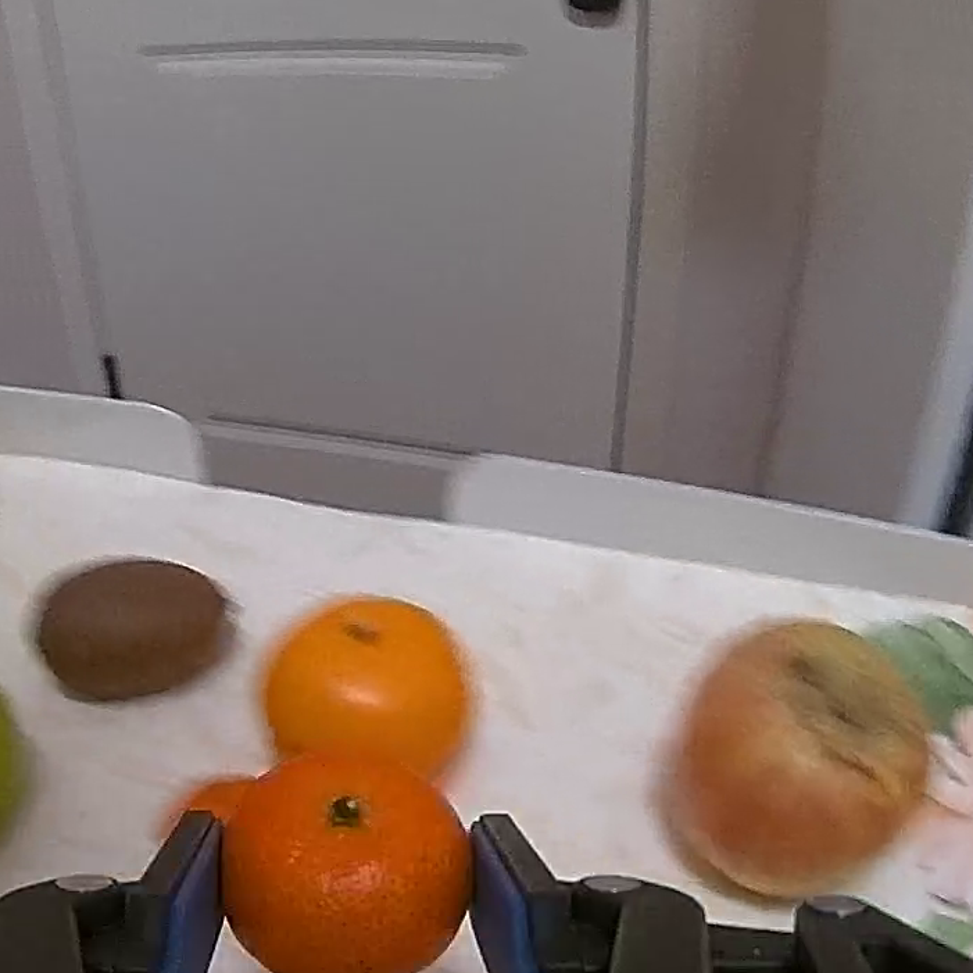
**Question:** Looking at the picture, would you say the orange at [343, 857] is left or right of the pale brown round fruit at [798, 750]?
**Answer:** left

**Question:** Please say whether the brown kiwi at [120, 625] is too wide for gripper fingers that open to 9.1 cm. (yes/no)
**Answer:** no

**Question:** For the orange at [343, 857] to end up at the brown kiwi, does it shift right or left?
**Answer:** left

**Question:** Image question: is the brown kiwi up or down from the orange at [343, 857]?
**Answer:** up

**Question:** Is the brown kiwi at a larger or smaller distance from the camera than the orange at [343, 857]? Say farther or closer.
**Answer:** farther

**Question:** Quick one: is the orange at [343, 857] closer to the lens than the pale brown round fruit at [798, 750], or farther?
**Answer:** closer

